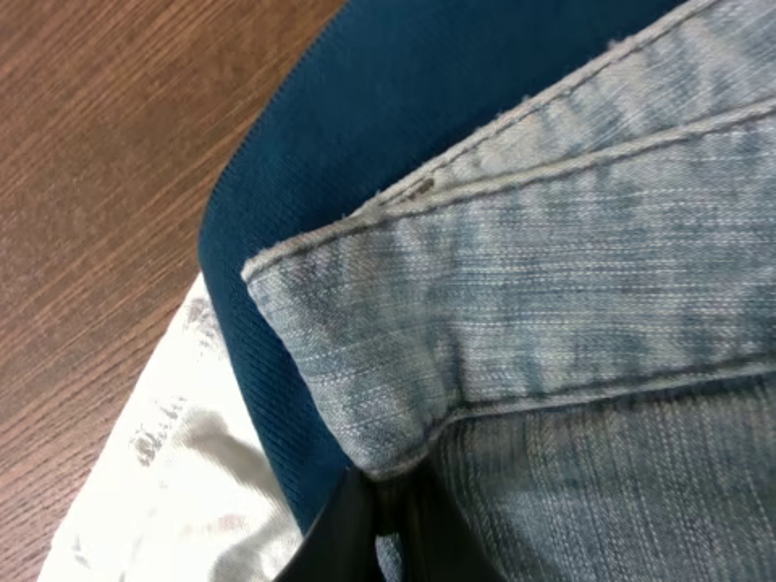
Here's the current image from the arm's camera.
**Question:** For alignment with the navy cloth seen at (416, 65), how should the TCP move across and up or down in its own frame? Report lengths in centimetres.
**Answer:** right: 0.3 centimetres, then up: 6.8 centimetres

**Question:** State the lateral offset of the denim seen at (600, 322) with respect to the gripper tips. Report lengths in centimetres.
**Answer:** right: 3.7 centimetres

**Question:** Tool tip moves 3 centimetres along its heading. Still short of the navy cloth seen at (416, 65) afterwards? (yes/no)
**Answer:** yes

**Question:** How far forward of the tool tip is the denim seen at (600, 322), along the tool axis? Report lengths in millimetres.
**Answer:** about 14 millimetres

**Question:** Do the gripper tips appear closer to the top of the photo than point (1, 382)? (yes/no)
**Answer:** no

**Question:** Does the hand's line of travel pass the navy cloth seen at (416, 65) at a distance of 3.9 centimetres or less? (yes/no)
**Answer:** no

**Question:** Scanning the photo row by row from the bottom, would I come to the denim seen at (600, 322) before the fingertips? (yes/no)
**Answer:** no

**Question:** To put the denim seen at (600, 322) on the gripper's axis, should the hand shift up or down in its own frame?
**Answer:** up

